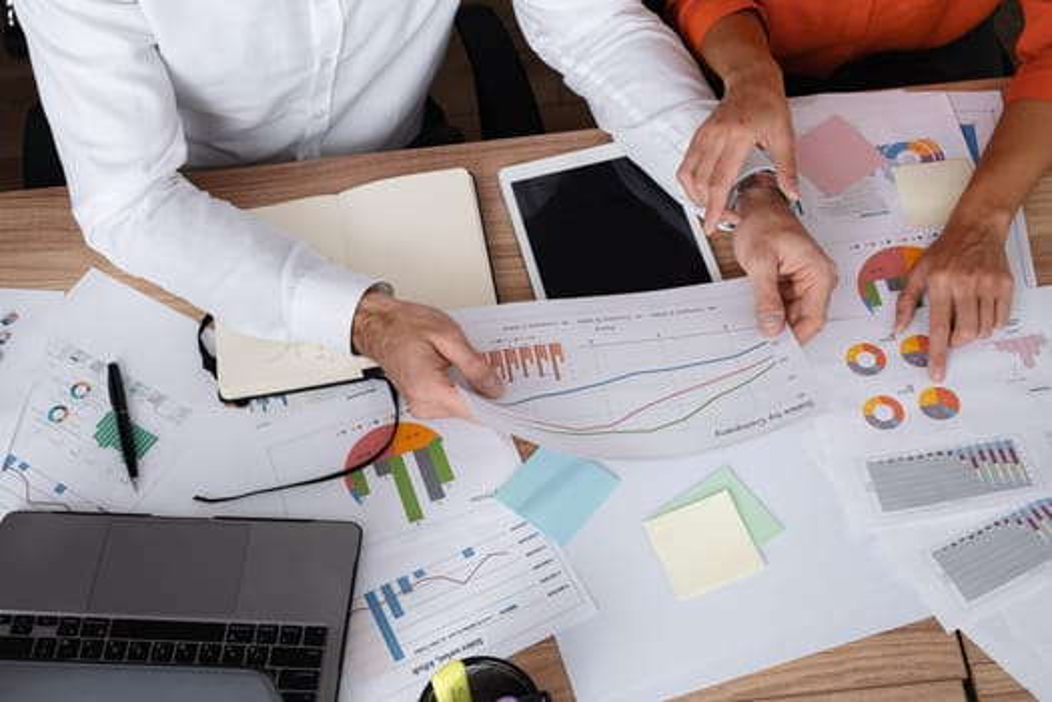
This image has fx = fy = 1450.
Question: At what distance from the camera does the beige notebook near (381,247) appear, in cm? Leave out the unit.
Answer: 138

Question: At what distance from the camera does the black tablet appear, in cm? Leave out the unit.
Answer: 140

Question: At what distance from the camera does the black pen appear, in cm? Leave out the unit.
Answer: 129

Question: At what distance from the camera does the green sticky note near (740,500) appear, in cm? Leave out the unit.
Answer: 128

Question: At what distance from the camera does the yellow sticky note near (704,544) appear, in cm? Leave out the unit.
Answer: 125

